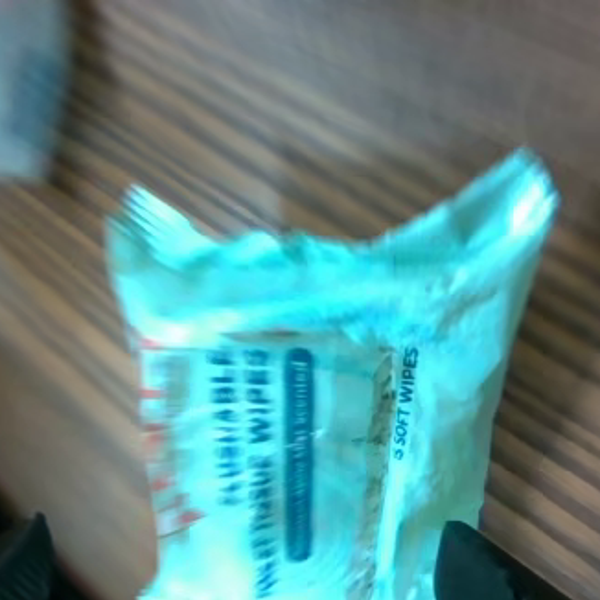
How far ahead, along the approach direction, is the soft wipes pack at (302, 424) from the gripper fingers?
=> 2 centimeters.
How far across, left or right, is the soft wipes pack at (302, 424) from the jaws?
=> Right 1 centimeter.
